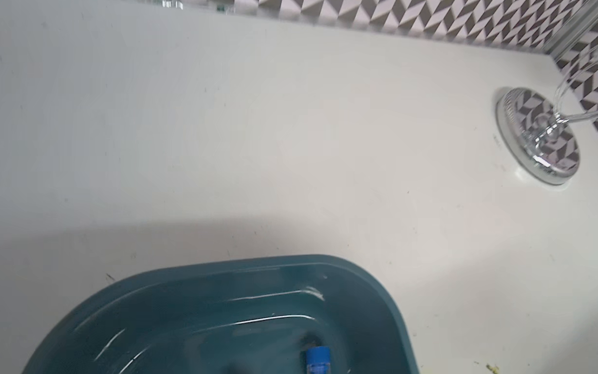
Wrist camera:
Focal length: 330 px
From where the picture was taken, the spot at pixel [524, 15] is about 53.1 cm away.
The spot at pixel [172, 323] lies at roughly 19.6 cm from the camera.
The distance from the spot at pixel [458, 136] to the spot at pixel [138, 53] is 34.0 cm.
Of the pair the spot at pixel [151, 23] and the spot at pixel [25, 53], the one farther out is the spot at pixel [151, 23].
